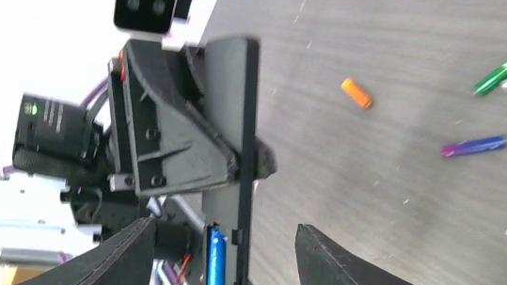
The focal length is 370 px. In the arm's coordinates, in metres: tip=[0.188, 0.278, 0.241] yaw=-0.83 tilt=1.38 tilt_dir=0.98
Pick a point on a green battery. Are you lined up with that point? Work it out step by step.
Green battery: pixel (491, 79)
Where the gripper would land if lowered straight down: (449, 280)
Offset right in the picture ~ 0.067 m
Offset up in the picture ~ 0.142 m
Picture right, in the arm's axes = (cos(yaw), sin(yaw)) = (cos(-0.83), sin(-0.83)) = (0.675, -0.738)
Picture up, in the arm's axes = (-sin(yaw), cos(yaw)) = (0.738, 0.675)
Move = offset right * picture right + offset up * picture up = 0.067 * (0.675, -0.738) + 0.142 * (0.738, 0.675) = (0.150, 0.046) m
Goal = tip + move = (0.188, 0.278) + (0.150, 0.046) = (0.338, 0.324) m
Length of the move = sqrt(0.150**2 + 0.046**2) = 0.157 m
Lined up (within 0.02 m)? 0.157 >= 0.02, so no
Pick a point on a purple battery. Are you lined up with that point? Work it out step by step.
Purple battery: pixel (472, 147)
Where the gripper would land if lowered straight down: (449, 280)
Offset right in the picture ~ 0.041 m
Offset up in the picture ~ 0.095 m
Picture right, in the arm's axes = (cos(yaw), sin(yaw)) = (cos(-0.83), sin(-0.83)) = (0.675, -0.738)
Picture up, in the arm's axes = (-sin(yaw), cos(yaw)) = (0.738, 0.675)
Move = offset right * picture right + offset up * picture up = 0.041 * (0.675, -0.738) + 0.095 * (0.738, 0.675) = (0.098, 0.034) m
Goal = tip + move = (0.188, 0.278) + (0.098, 0.034) = (0.286, 0.312) m
Length of the move = sqrt(0.098**2 + 0.034**2) = 0.104 m
Lined up (within 0.02 m)? 0.104 >= 0.02, so no
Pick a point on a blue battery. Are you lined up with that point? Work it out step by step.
Blue battery: pixel (215, 262)
Where the gripper would land if lowered straight down: (449, 280)
Offset right in the picture ~ -0.049 m
Offset up in the picture ~ -0.002 m
Picture right, in the arm's axes = (cos(yaw), sin(yaw)) = (cos(-0.83), sin(-0.83)) = (0.675, -0.738)
Picture up, in the arm's axes = (-sin(yaw), cos(yaw)) = (0.738, 0.675)
Move = offset right * picture right + offset up * picture up = -0.049 * (0.675, -0.738) + (-0.002) * (0.738, 0.675) = (-0.035, 0.035) m
Goal = tip + move = (0.188, 0.278) + (-0.035, 0.035) = (0.153, 0.313) m
Length of the move = sqrt((-0.035)**2 + 0.035**2) = 0.049 m
Lined up (within 0.02 m)? 0.049 >= 0.02, so no
